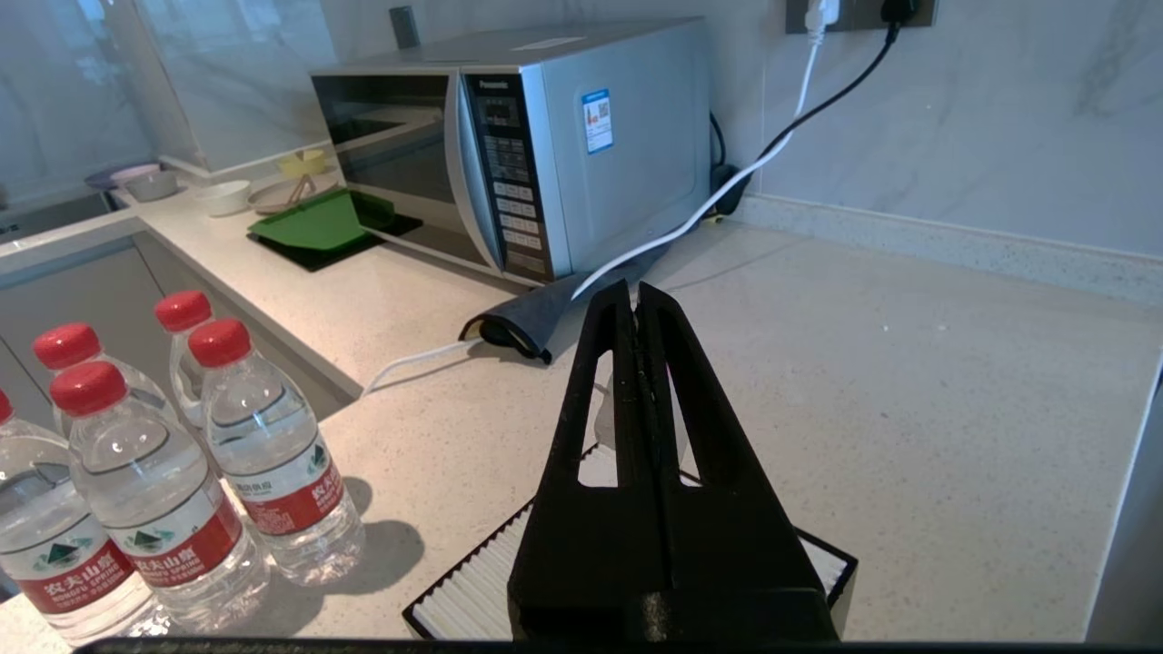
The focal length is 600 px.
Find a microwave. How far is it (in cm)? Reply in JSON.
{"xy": [522, 134], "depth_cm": 59.8}
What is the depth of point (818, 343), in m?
0.596
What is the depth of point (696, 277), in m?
0.736
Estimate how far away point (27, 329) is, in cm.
115.0
